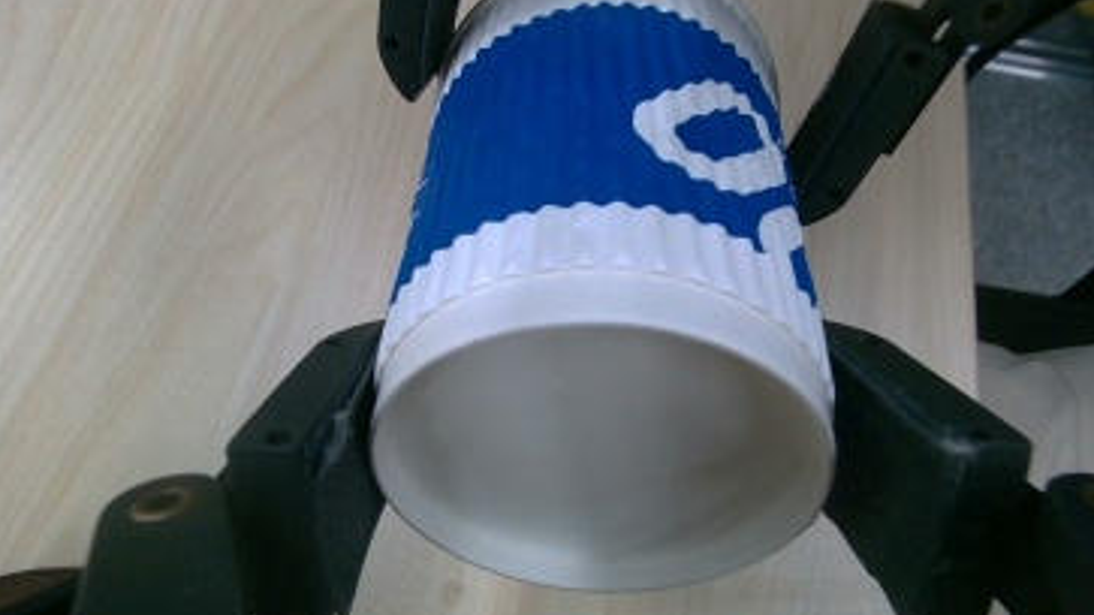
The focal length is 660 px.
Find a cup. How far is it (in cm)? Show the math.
Pixel: (607, 438)
Edge pixels: (399, 275), (809, 275)
Size in the image = 809 - 399 = 410 px
Actual size ~ 4.9 cm
Depth = focal length * actual size / size in the image = 660 * 4.9 / 410 = 7.9 cm
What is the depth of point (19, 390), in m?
0.20
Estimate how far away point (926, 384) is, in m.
0.08
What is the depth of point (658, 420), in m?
0.07
